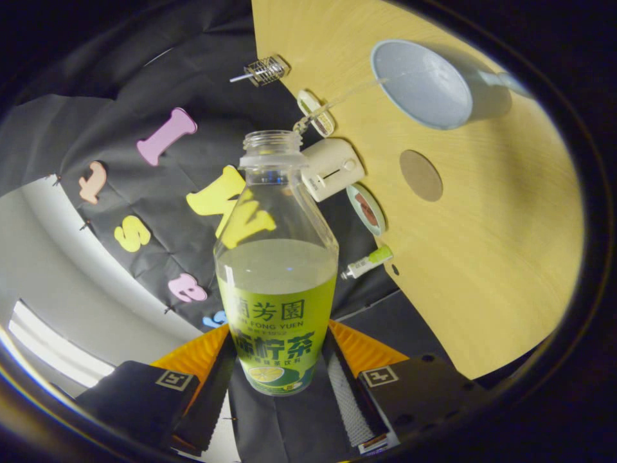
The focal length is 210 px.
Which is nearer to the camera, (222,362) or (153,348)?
(222,362)

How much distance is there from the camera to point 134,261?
90.7 centimetres

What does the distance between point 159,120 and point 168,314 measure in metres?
1.473

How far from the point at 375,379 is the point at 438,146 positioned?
0.284m

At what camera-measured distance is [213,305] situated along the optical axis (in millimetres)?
1121

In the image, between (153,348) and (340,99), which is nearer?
(340,99)

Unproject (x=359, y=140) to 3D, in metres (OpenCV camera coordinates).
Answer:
(0.135, -0.259, 0.462)

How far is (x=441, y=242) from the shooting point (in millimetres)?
360

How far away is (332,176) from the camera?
0.488 meters

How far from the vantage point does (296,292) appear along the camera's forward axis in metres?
0.082

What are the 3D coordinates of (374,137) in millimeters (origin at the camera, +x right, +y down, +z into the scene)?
(150, -231, 389)

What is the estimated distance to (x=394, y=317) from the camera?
97.3 cm

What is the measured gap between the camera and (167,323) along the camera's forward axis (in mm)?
1237

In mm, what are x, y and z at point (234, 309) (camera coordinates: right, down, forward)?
(-33, 42, 85)

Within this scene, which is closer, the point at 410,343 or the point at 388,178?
the point at 388,178

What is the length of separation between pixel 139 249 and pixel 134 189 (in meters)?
0.414

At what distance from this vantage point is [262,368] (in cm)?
9.4

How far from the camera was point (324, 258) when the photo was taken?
88mm

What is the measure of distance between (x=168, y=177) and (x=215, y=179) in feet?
0.748

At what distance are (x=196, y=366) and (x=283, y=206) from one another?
9.7 centimetres

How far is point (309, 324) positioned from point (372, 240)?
2.990 ft

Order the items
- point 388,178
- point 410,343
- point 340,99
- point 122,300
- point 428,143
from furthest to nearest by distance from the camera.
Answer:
point 122,300
point 410,343
point 388,178
point 340,99
point 428,143

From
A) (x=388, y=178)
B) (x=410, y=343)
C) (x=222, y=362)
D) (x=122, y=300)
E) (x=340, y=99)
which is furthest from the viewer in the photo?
(x=122, y=300)
